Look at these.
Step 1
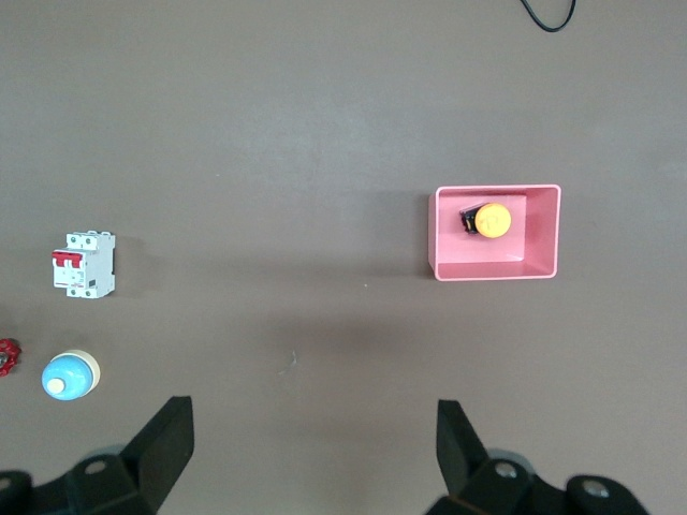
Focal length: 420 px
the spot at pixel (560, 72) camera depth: 519mm
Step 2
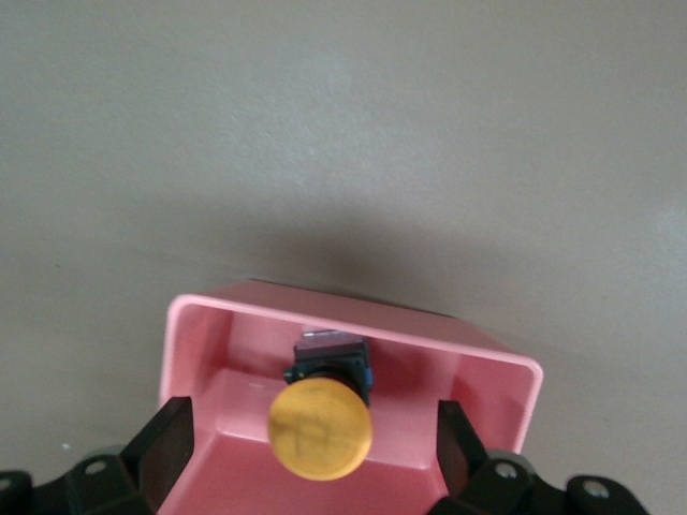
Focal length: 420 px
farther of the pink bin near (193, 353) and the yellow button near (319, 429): The pink bin
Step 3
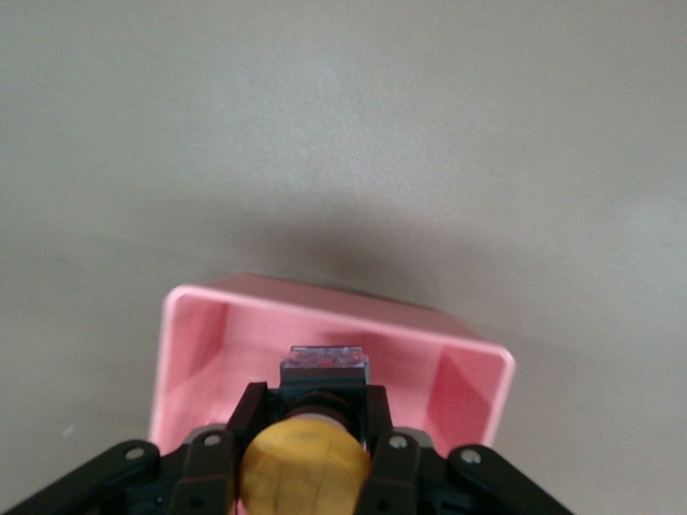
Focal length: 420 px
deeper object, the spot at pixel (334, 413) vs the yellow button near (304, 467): The spot at pixel (334, 413)
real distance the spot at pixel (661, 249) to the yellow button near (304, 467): 238mm
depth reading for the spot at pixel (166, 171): 227mm
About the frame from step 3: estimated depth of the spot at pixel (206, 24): 214mm
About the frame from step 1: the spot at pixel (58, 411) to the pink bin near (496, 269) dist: 625mm
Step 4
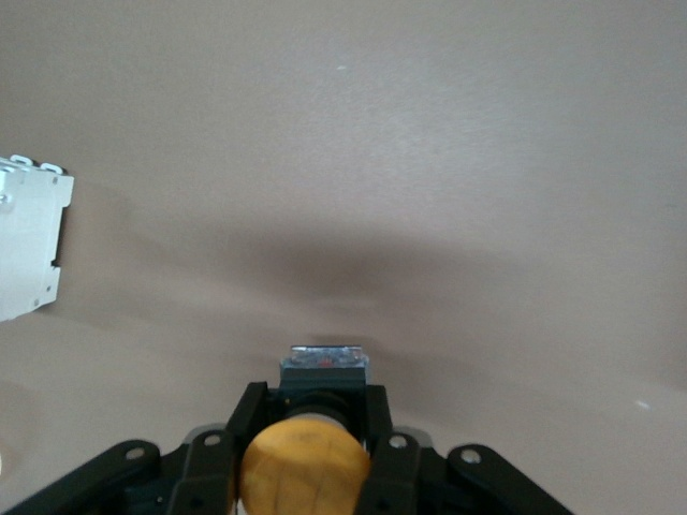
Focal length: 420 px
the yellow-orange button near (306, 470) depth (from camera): 114mm
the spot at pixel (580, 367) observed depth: 221mm
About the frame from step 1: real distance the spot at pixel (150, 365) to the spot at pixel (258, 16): 473mm
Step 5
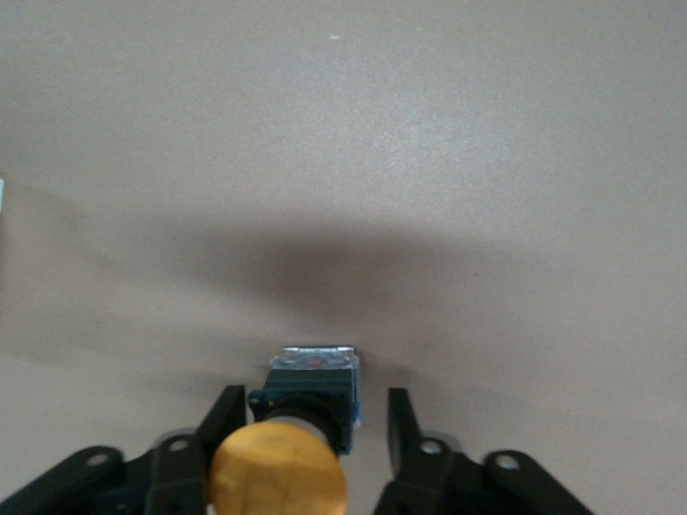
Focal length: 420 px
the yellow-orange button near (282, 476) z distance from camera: 108mm
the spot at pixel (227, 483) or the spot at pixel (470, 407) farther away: The spot at pixel (470, 407)
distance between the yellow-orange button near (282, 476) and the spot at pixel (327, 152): 121mm
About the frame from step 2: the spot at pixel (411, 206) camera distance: 220mm
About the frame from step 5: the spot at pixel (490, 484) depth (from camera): 102mm
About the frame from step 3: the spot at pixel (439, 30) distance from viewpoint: 216mm
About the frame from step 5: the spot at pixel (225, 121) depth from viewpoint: 173mm
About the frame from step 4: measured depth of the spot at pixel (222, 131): 215mm
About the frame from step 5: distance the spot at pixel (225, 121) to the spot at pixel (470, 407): 165mm
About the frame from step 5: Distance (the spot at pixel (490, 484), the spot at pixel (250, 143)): 148mm
